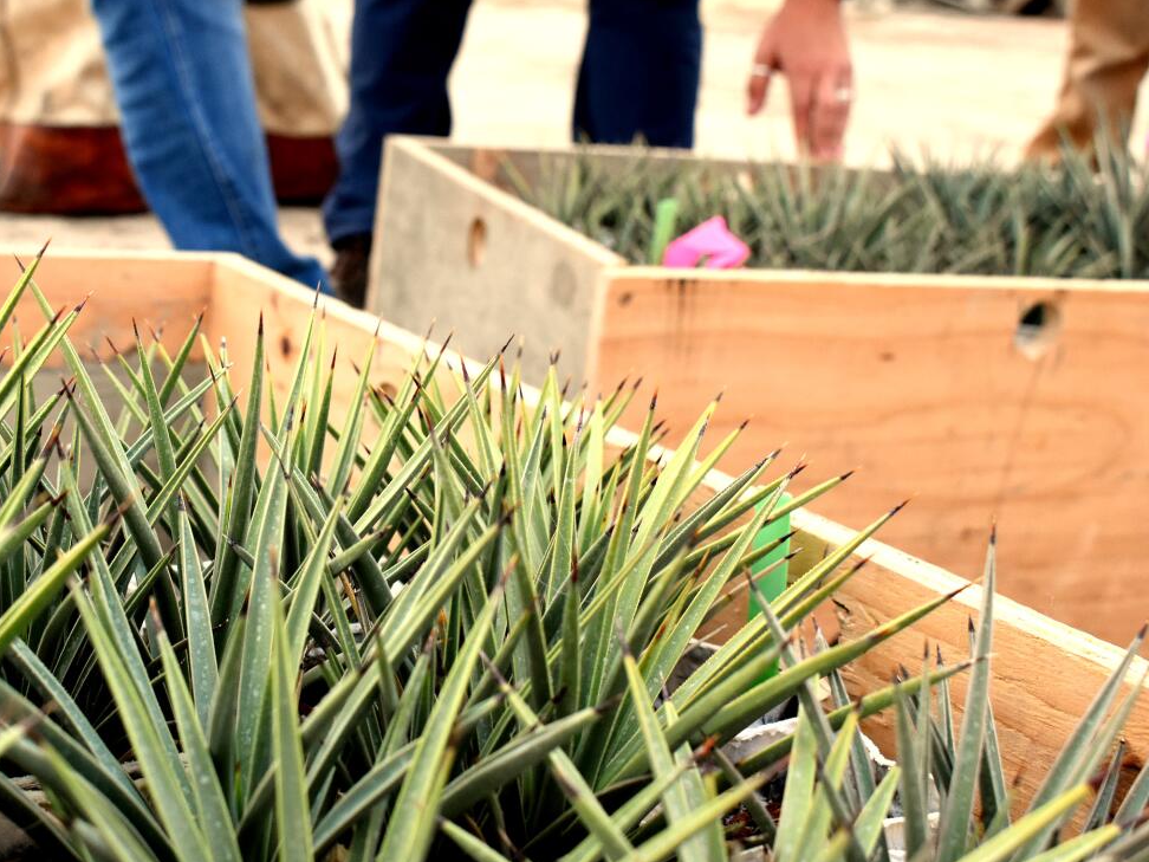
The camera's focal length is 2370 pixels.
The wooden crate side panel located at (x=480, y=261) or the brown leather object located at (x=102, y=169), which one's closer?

The wooden crate side panel

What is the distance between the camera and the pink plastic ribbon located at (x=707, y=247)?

2.01 m

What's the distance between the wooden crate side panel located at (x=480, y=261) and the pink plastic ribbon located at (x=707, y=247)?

0.30 m

